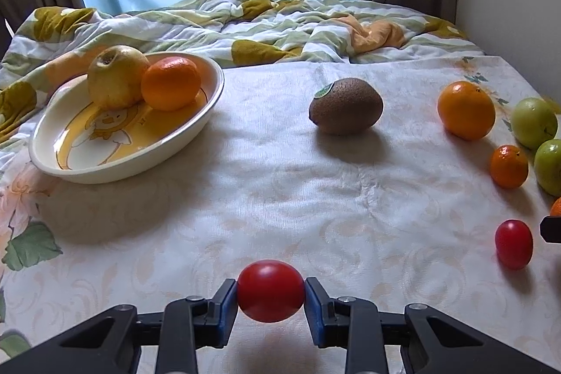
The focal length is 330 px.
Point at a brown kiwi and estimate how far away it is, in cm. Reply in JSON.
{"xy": [346, 107], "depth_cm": 24.0}
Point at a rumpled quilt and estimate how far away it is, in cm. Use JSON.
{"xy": [271, 22], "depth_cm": 89.6}
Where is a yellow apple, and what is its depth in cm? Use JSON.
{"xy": [116, 76], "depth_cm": 26.3}
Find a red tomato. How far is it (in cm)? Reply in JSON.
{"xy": [270, 297], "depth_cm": 13.5}
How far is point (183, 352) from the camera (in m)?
0.07
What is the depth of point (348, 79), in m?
0.25
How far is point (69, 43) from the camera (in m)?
0.76
